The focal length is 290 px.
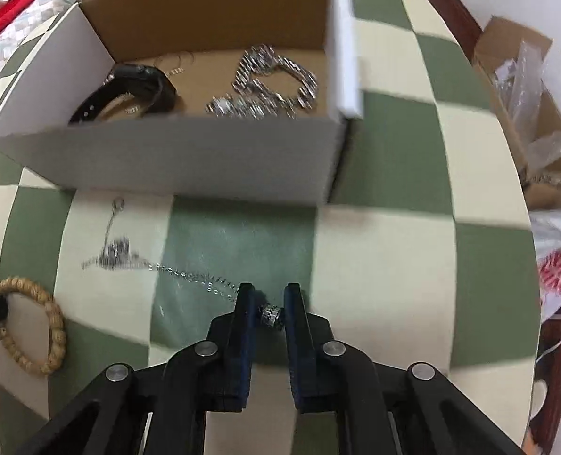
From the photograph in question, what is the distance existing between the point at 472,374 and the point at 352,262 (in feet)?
0.312

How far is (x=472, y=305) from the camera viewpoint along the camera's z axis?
126 millimetres

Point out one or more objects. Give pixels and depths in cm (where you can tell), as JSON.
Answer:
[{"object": "black watch", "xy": [129, 89], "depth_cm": 15.6}, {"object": "silver necklace", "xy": [158, 263]}, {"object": "cardboard box", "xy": [186, 159], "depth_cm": 11.0}]

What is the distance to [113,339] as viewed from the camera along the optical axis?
13.0 centimetres

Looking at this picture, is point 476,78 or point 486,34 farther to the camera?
point 486,34

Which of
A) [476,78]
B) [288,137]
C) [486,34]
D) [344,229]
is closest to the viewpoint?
[288,137]

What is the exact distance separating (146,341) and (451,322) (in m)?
0.156

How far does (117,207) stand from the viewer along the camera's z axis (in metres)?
0.151

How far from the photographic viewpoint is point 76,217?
0.151 metres

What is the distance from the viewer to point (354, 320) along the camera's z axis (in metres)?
0.129

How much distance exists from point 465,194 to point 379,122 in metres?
0.066

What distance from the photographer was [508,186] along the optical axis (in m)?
0.143

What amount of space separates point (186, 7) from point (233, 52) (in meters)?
0.049

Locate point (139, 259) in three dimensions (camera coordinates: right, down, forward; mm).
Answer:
(-75, 17, 142)

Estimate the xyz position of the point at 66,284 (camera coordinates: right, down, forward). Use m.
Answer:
(-0.129, 0.036, 0.139)

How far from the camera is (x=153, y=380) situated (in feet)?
0.210

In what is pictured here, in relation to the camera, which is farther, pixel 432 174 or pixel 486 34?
pixel 486 34

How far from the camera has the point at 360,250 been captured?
13.8 cm
